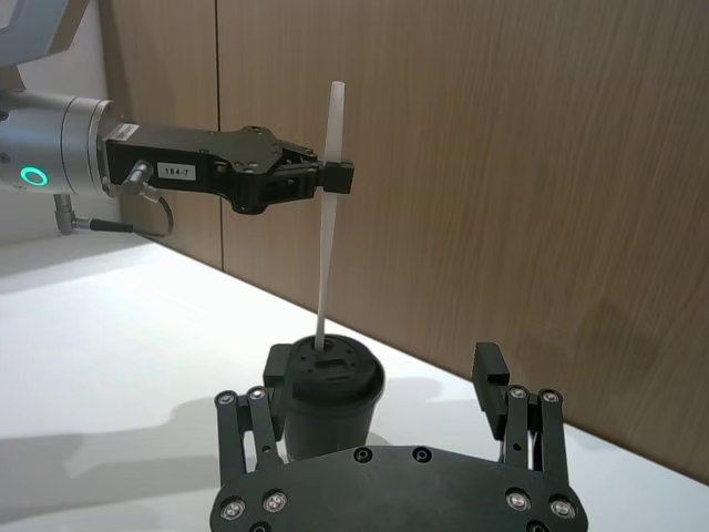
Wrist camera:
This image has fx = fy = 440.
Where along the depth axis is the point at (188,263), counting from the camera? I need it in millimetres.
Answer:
761 mm
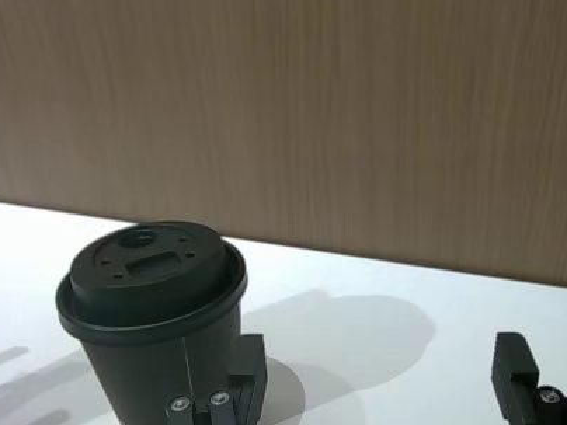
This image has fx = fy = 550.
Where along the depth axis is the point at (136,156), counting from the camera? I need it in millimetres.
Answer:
519 mm
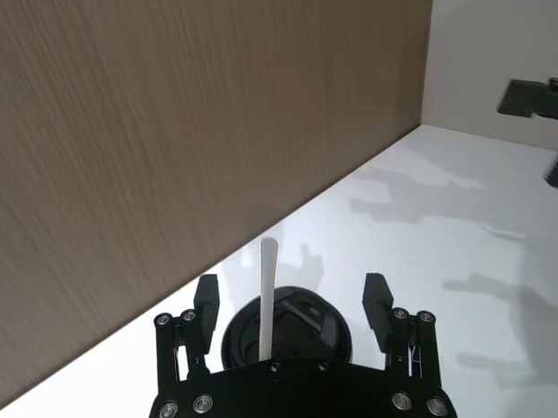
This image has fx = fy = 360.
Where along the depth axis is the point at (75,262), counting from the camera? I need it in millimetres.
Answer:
314 mm
